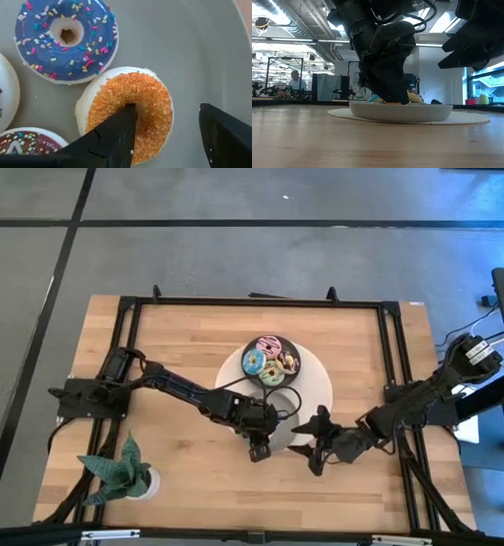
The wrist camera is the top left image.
In this camera frame, the fingers aim at the grey dish at (194, 20) once they move up.
To reach the grey dish at (194, 20), the hand has to go right.
To bring the tool in line with the blue sprinkled donut at (66, 32), nudge it left.
Using the gripper's own axes, the move from the fingertips to the orange mini donut at (147, 103) is 1 cm left, 1 cm up and 1 cm back.
In the end effector's frame, the blue sprinkled donut at (66, 32)'s up/down displacement from the approach line is 4 cm up.
